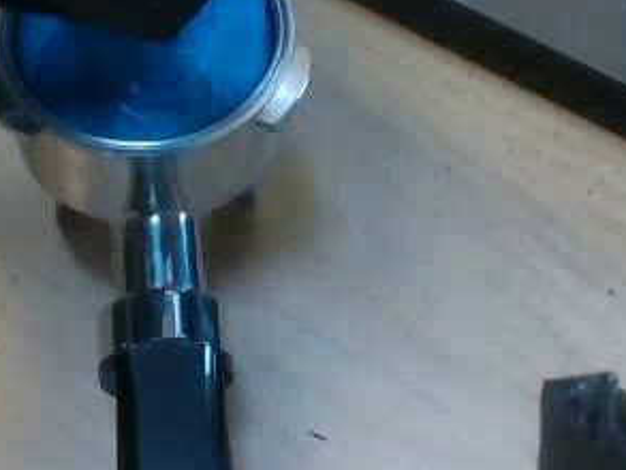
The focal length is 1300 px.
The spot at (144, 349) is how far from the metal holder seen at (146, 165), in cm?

Estimated: 3.4 cm.

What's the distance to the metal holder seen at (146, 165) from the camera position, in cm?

Close to 24.0 cm.

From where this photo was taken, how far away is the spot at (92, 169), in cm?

Around 24.2 cm.

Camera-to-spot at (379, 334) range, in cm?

I'd estimate 28.9 cm.

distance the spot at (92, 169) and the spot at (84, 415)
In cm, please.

Roughly 6.0 cm in a straight line.

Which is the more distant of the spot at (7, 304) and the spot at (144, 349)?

The spot at (7, 304) is the more distant one.

